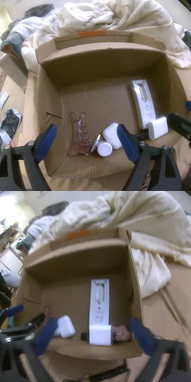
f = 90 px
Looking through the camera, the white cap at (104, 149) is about 13.6 cm away.
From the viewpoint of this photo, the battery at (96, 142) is 17.4 cm away.
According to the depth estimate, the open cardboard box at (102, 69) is 19.0 cm from the camera.
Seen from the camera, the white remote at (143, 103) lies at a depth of 19.4 cm.
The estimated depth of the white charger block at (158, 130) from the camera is 14.6 cm.
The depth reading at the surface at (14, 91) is 93.4 cm.
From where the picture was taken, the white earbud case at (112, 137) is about 16.8 cm away.
